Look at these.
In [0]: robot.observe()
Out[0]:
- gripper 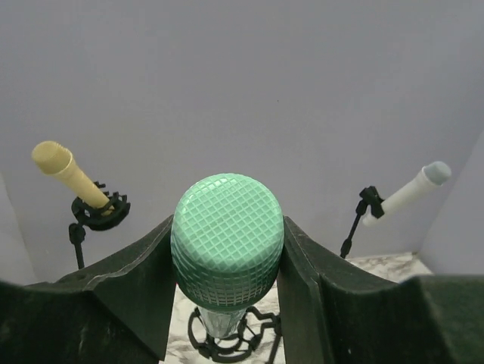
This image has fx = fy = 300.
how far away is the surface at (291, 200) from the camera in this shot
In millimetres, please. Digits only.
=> 807
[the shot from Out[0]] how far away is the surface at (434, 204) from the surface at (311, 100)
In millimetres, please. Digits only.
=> 602
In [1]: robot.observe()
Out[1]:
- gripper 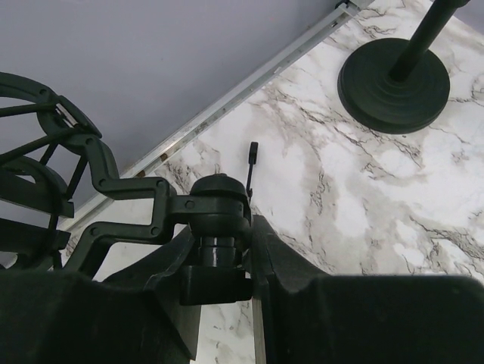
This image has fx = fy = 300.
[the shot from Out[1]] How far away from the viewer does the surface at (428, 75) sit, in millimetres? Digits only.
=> 298
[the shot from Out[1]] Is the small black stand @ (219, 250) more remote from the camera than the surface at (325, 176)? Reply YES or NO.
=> NO
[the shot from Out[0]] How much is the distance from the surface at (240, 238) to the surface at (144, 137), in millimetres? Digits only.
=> 574
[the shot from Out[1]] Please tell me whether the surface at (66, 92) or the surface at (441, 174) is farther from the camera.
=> surface at (441, 174)
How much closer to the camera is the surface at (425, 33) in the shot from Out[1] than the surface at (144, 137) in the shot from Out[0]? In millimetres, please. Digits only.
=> 387
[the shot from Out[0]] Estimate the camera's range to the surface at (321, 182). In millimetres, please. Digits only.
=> 800
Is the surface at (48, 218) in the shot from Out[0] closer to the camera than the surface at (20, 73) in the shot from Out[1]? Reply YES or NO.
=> NO
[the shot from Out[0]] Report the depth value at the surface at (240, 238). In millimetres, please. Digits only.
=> 105
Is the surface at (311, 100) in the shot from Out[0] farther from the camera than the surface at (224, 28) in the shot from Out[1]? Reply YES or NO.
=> YES
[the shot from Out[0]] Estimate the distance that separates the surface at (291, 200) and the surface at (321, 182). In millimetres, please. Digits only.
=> 92
